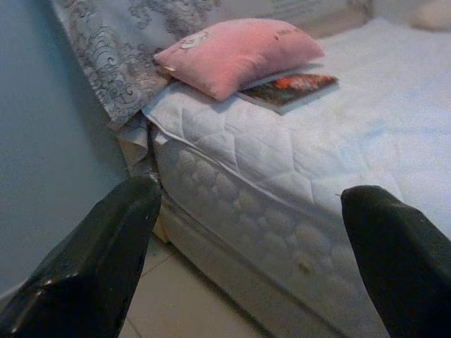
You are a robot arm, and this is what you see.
how long is the pillow
In millimeters, please. Return JSON.
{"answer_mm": 342}

Range to the pillow? In millimeters, please. Return JSON.
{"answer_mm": 670}

